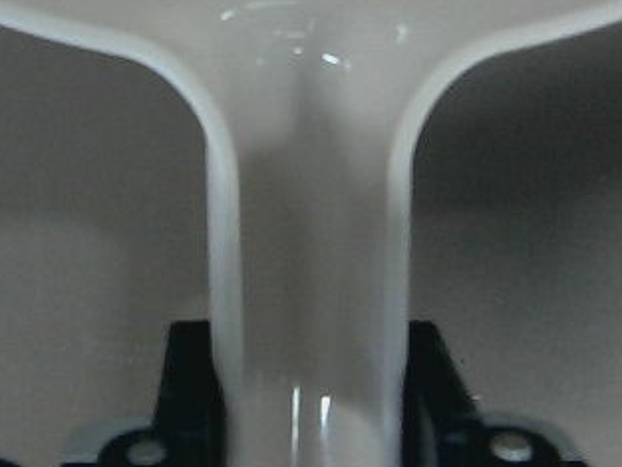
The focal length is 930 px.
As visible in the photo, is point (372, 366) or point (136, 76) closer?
point (372, 366)

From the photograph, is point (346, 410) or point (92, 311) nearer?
point (346, 410)

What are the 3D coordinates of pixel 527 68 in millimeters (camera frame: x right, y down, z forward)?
(48, -37, 209)

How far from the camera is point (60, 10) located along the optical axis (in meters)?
0.143

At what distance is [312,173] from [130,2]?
0.140ft

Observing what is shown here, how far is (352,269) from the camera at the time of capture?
0.507 ft

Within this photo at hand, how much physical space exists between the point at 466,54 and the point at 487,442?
2.29 inches

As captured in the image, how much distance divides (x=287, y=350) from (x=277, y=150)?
3.3 centimetres

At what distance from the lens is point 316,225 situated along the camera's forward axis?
0.156 metres

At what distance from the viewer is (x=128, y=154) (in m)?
0.200

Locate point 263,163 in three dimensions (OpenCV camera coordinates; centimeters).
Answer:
(-0.8, -1.2, 15.3)

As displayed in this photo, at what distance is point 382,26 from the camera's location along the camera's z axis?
0.155m

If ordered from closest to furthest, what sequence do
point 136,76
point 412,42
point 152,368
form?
point 412,42 → point 136,76 → point 152,368

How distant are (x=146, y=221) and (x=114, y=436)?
0.096m

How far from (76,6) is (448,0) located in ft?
0.206

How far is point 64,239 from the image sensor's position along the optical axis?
20.5 centimetres

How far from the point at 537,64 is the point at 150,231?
9.4 centimetres

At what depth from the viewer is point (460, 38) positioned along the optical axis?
0.479ft

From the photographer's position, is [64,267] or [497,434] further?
[64,267]

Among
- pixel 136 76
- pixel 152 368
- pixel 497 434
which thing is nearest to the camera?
pixel 497 434

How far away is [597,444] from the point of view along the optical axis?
0.806 ft

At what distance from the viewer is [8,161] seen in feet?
0.646

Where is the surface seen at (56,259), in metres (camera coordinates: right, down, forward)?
(-0.057, 0.006, 0.206)
